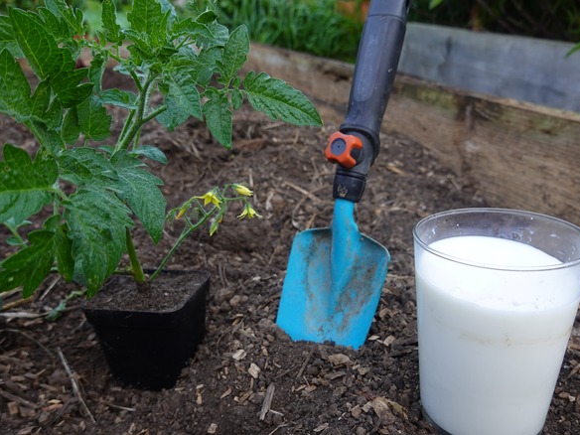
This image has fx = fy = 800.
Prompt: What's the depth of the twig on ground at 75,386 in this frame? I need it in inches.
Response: About 22.7 inches

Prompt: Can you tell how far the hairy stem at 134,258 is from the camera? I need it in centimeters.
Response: About 56.2 centimeters

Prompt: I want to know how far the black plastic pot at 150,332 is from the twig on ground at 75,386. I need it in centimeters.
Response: About 7.3 centimeters

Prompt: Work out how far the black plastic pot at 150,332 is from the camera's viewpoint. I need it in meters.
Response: About 0.558 meters

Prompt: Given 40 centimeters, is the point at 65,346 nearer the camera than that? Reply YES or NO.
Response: NO

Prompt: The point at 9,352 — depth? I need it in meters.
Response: About 0.605 meters

